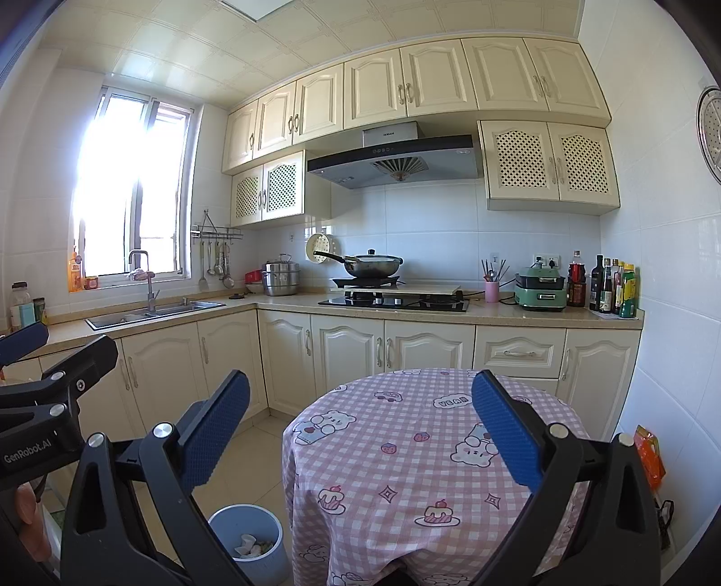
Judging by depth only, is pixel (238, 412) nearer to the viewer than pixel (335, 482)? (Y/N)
Y

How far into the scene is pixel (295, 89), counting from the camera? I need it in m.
about 1.526 m

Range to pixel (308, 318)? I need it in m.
about 1.459 m

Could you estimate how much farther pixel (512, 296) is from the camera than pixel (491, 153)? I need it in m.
about 0.284 m

